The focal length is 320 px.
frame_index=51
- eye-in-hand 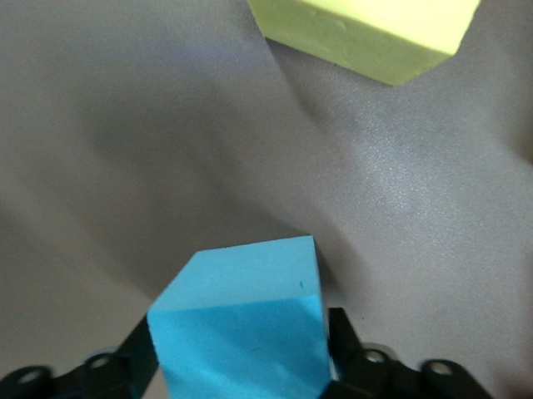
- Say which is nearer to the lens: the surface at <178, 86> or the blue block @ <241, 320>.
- Of the surface at <178, 86> and the blue block @ <241, 320>, nearest the camera position is the blue block @ <241, 320>.
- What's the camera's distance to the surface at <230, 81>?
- The surface at <230, 81> sits 14.5 centimetres from the camera.
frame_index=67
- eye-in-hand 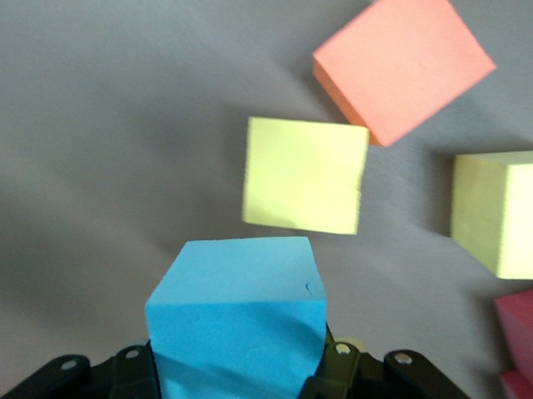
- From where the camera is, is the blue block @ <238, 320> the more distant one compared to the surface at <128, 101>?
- No
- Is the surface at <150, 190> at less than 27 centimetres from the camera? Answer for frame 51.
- Yes
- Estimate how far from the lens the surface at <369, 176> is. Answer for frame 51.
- The distance between the camera and the surface at <369, 176> comes out to 14.8 centimetres.
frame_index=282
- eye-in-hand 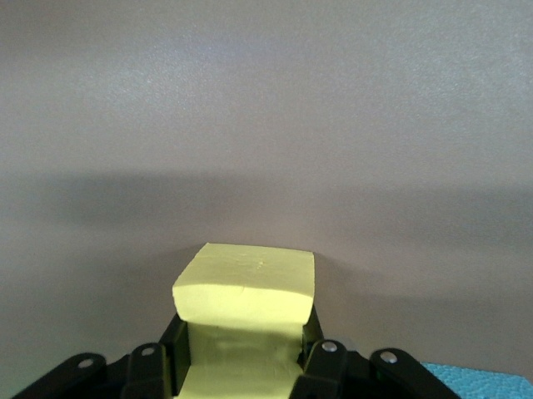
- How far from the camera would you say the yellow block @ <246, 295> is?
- From the viewpoint of this photo, the yellow block @ <246, 295> is 13.0 centimetres away.
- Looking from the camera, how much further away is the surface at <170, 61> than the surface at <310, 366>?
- Measured from the camera, the surface at <170, 61> sits behind the surface at <310, 366> by 7.3 centimetres.
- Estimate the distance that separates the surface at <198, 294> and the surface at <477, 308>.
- The straight-line distance between the surface at <198, 294> and the surface at <477, 308> is 15.5 centimetres.
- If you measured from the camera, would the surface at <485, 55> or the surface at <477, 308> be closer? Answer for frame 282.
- For the surface at <485, 55> versus the surface at <477, 308>, closer to the camera is the surface at <485, 55>.
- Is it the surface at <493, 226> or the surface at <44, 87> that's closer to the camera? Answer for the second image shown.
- Between the surface at <44, 87> and the surface at <493, 226>, the nearer to the camera turns out to be the surface at <493, 226>.
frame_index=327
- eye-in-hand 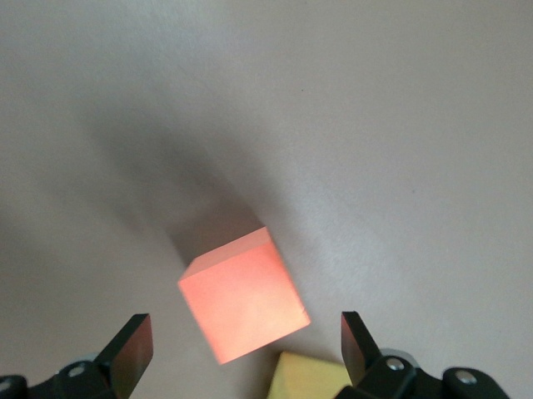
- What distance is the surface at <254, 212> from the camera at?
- The distance from the camera to the surface at <254, 212> is 25.4 centimetres.
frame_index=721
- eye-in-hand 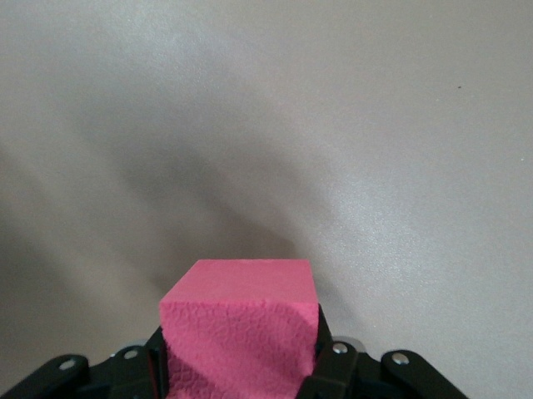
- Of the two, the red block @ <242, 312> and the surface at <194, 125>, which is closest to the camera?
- Checking the red block @ <242, 312> against the surface at <194, 125>, the one with less depth is the red block @ <242, 312>.
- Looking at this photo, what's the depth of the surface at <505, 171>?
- The surface at <505, 171> appears at a camera distance of 19.2 centimetres.
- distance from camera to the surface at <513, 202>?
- The picture puts the surface at <513, 202> at a depth of 19.3 centimetres.
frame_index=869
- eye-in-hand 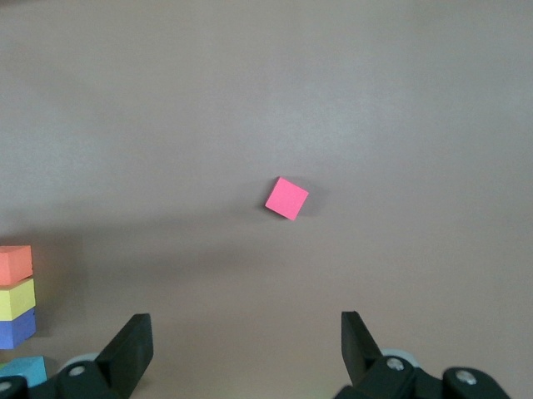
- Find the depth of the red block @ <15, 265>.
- Relative to the camera, the red block @ <15, 265> sits at a depth of 61.3 centimetres.
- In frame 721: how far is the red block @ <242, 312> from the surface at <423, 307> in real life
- Taking depth into account, the surface at <423, 307> and the red block @ <242, 312> are 13.8 centimetres apart.
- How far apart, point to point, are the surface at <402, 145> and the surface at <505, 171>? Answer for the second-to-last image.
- distance from the surface at <402, 145> to the surface at <505, 171> is roughly 6.3 centimetres
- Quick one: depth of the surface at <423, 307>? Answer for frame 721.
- Judging by eye, the surface at <423, 307> is 19.9 centimetres from the camera.
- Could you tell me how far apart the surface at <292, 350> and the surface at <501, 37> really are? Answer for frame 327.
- The segment joining the surface at <292, 350> and the surface at <501, 37> has a length of 30.0 centimetres.
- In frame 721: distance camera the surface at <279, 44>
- The distance from the camera to the surface at <279, 44> is 19.9 centimetres.
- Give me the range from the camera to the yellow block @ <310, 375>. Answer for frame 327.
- The yellow block @ <310, 375> has a depth from the camera of 24.1 centimetres.
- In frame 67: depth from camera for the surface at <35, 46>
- From the lens, the surface at <35, 46> is about 24.0 centimetres away.
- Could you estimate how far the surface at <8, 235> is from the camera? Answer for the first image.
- From where the picture was taken, the surface at <8, 235> is about 17.6 centimetres away.
